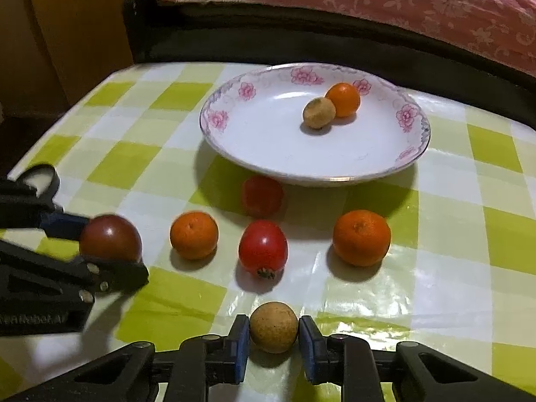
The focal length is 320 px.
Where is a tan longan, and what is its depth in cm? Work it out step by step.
Pixel: (273, 326)
Endpoints: (274, 301), (274, 354)
Span in the image = 354 - 301 = 53 px
Actual span ~ 2.5 cm
Depth = focal length * actual span / span in the image = 320 * 2.5 / 53 = 15.1 cm
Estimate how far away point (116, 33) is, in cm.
63.1
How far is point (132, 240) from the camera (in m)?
0.180
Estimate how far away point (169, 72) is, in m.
0.351
